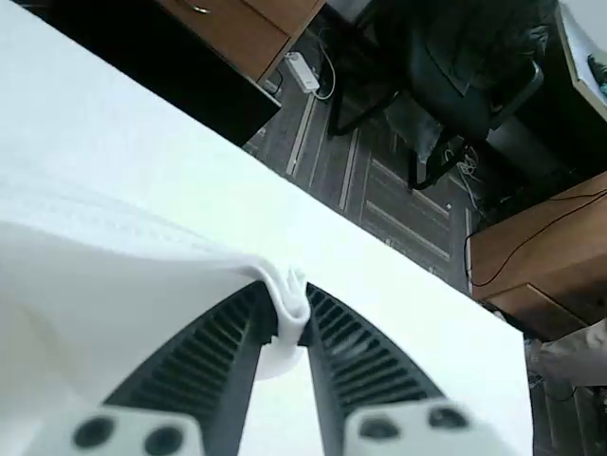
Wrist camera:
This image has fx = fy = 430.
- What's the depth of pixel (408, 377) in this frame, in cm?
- 9.1 centimeters
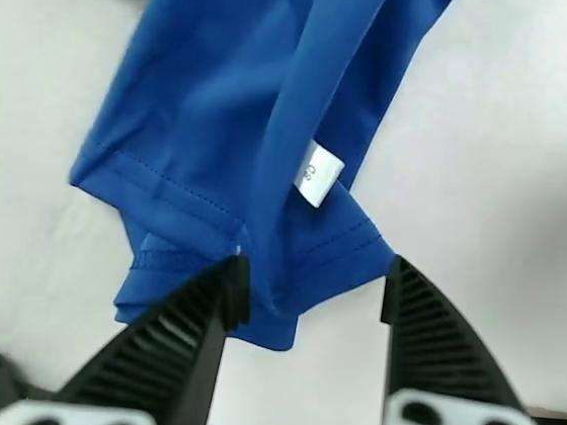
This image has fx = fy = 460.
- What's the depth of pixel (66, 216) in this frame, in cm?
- 19.8 centimeters
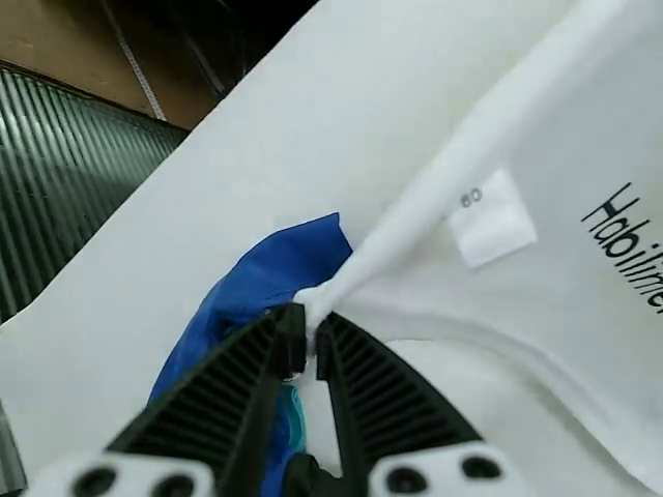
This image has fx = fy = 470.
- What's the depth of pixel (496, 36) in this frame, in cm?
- 31.7 centimeters
